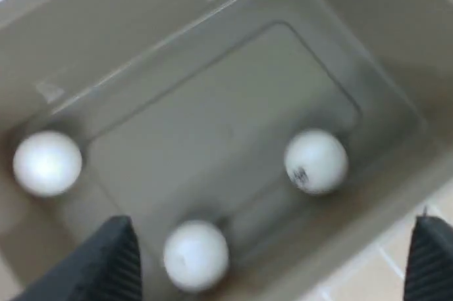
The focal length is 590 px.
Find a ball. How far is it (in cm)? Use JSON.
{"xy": [48, 156], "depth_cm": 35.8}
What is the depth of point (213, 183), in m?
0.393
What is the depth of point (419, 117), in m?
0.412
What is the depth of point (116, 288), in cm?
10.1
